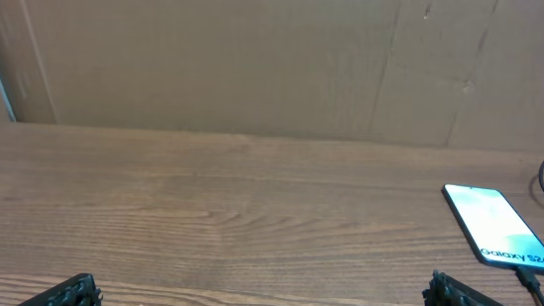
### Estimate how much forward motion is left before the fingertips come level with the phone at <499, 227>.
24.8 cm.

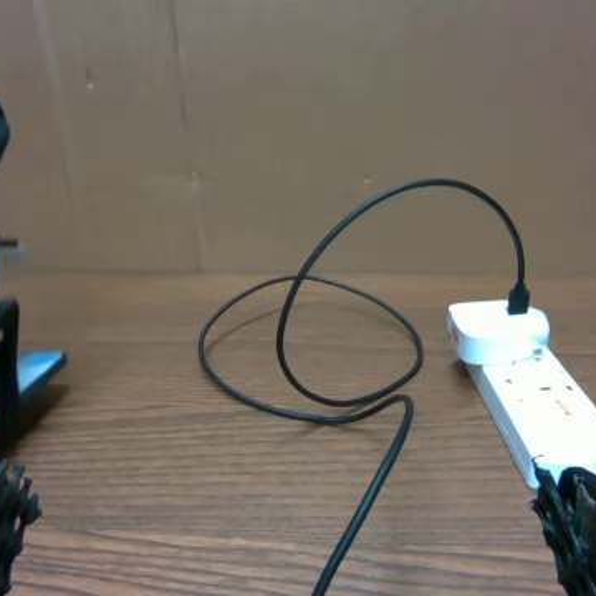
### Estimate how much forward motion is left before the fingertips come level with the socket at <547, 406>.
22.0 cm.

